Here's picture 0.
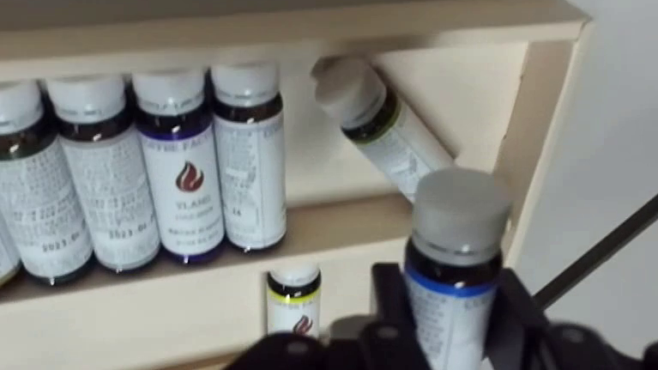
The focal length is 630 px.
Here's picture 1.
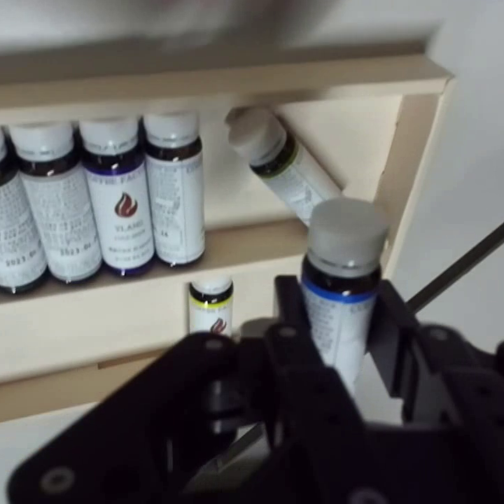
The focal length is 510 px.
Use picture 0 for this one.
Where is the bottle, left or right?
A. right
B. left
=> A
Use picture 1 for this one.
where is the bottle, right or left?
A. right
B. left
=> A
